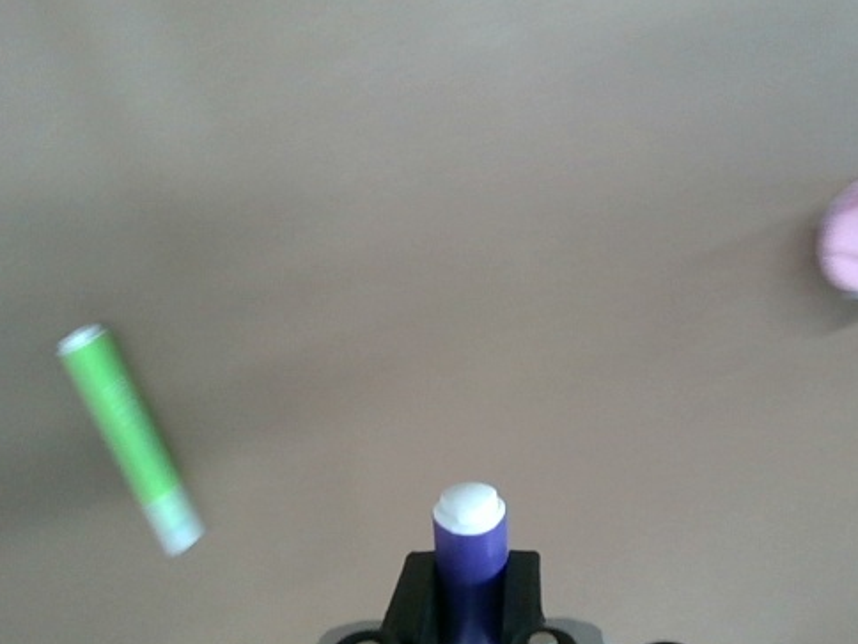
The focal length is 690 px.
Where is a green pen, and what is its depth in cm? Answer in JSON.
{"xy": [130, 440], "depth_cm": 36.1}
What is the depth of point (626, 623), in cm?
51.8
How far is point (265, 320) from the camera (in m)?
0.370
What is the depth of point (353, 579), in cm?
43.5
